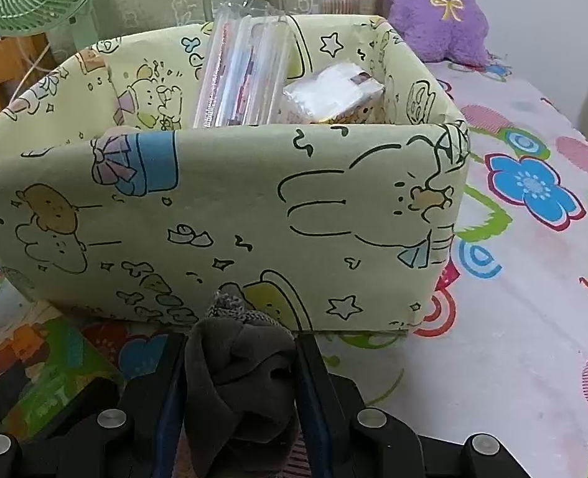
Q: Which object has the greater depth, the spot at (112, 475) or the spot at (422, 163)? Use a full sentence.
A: Measured from the camera, the farther of the spot at (112, 475) and the spot at (422, 163) is the spot at (422, 163).
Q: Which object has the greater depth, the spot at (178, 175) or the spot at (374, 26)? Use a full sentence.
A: Measured from the camera, the farther of the spot at (178, 175) and the spot at (374, 26) is the spot at (374, 26).
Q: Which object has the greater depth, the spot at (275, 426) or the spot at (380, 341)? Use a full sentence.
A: Measured from the camera, the farther of the spot at (275, 426) and the spot at (380, 341) is the spot at (380, 341).
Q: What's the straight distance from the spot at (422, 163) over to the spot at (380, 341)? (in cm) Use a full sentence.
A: The vector from the spot at (422, 163) to the spot at (380, 341) has a length of 9.0 centimetres.
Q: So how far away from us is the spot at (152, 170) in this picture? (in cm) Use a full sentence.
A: The camera sees the spot at (152, 170) at a depth of 10.1 centimetres.
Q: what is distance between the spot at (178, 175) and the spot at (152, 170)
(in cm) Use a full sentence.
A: The distance of the spot at (178, 175) from the spot at (152, 170) is about 0.8 centimetres.
